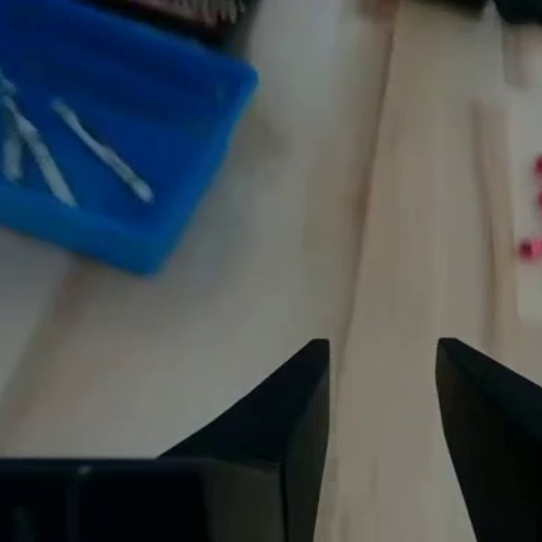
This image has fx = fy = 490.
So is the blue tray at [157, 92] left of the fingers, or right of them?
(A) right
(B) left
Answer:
B
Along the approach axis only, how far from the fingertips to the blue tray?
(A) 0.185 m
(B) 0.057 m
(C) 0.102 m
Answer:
A
